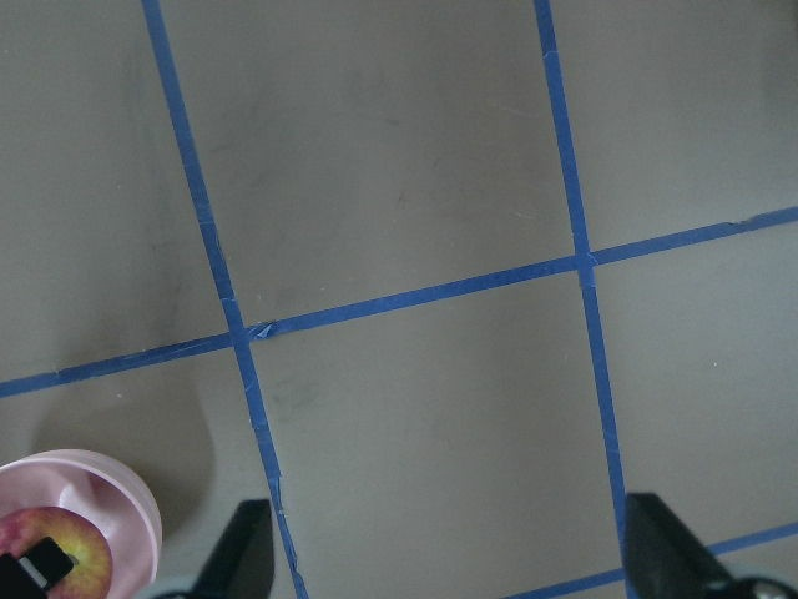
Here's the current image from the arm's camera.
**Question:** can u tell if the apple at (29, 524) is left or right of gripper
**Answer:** left

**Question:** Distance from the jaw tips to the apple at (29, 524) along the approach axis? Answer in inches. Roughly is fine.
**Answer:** 6

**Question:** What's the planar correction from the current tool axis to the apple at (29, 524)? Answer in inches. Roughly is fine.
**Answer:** 9 left / 3 down

